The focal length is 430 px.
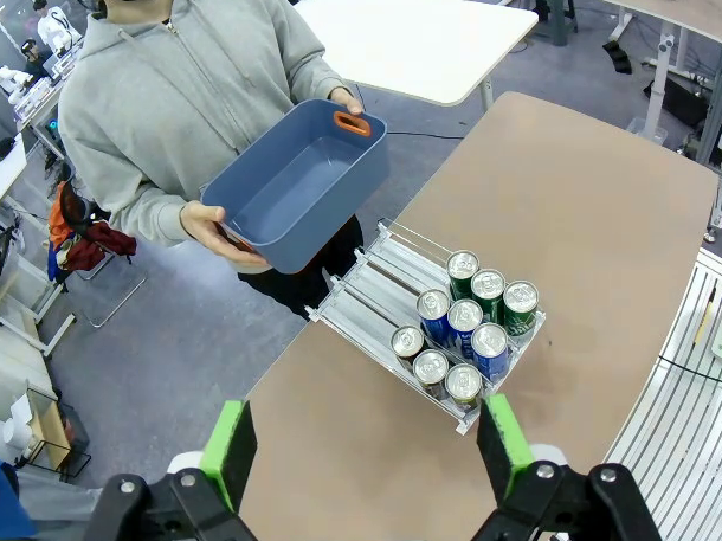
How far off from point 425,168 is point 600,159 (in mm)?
1412

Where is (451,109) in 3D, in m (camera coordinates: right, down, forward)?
(0.534, -0.955, 2.367)

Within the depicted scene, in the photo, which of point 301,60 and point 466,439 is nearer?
point 466,439

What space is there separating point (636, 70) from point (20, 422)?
411.3cm

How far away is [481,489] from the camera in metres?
0.59

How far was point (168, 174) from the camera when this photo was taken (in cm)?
70.1

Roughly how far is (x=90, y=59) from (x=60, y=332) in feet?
8.26

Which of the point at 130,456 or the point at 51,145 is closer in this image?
the point at 130,456

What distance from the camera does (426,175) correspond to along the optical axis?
7.104 ft

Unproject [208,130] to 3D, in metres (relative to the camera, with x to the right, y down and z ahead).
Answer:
(-0.265, -0.243, 0.683)

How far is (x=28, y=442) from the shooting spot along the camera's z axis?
1.54 m

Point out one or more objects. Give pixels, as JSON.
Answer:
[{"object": "empty blue plastic bin", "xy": [296, 199]}]

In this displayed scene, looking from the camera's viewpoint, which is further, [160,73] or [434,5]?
[434,5]

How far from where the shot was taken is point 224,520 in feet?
0.28

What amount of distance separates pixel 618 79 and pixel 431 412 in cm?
251.3

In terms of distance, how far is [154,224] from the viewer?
0.68 metres

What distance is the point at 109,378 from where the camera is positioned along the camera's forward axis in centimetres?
208.5

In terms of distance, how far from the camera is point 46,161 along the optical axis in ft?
12.91
